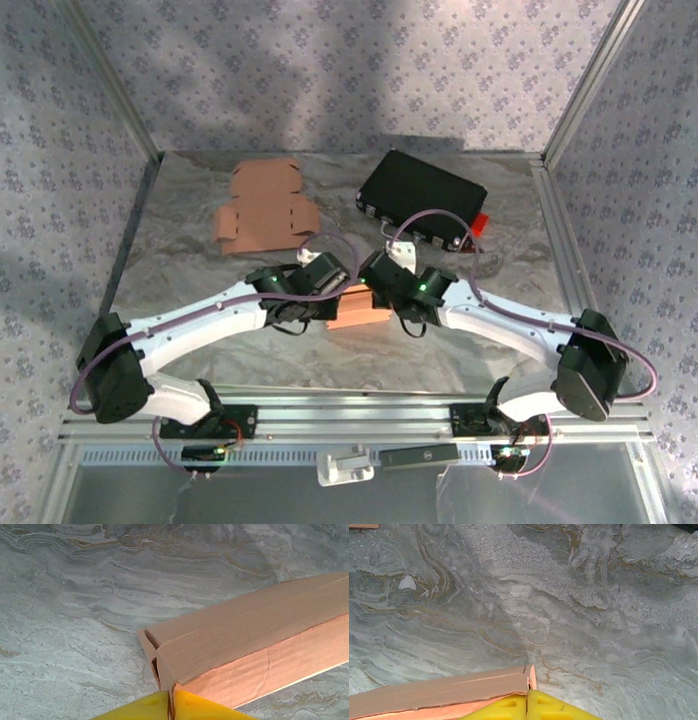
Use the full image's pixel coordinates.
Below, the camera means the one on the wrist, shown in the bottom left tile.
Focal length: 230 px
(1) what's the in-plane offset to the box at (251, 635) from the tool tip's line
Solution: 40 millimeters right and 16 millimeters up, then it's aligned.
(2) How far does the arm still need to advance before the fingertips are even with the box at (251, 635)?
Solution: Around 28 millimeters to go.
